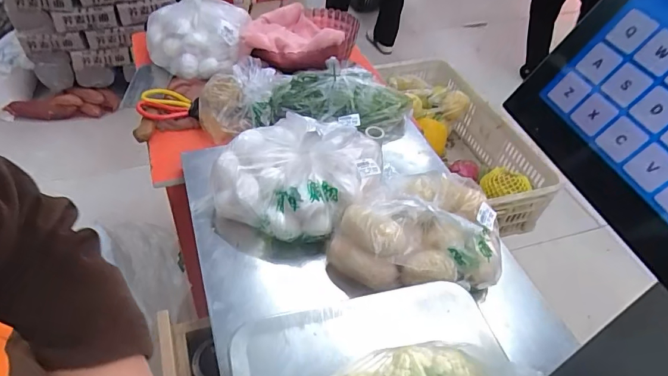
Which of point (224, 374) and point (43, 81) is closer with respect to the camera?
point (224, 374)

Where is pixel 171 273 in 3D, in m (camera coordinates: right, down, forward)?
(-0.380, 0.200, 1.014)

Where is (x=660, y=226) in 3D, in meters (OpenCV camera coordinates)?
(0.182, 0.021, 0.269)

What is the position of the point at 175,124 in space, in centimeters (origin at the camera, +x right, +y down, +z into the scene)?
(-33.3, -13.2, 91.2)

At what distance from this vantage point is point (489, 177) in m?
1.252

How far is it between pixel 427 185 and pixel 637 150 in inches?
15.50

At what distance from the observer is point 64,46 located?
1969mm

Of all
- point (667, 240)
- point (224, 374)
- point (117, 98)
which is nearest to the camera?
point (667, 240)

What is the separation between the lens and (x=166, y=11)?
1045 mm

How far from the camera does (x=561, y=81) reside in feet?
1.066

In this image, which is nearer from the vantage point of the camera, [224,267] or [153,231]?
[224,267]

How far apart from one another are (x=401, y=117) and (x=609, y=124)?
24.53 inches

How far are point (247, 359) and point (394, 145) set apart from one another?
0.585 metres

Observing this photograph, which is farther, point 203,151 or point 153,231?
point 153,231

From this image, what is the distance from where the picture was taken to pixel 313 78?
0.920m

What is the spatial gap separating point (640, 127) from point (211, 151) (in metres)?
0.647

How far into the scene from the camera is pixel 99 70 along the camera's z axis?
6.981 feet

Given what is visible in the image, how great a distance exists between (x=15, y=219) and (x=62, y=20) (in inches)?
80.72

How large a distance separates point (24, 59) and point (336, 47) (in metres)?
1.953

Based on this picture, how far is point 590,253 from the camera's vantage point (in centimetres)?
192.7

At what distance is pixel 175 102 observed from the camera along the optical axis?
92.3cm

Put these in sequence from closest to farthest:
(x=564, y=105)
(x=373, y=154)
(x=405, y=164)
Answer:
(x=564, y=105), (x=373, y=154), (x=405, y=164)

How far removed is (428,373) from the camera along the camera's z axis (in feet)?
1.190
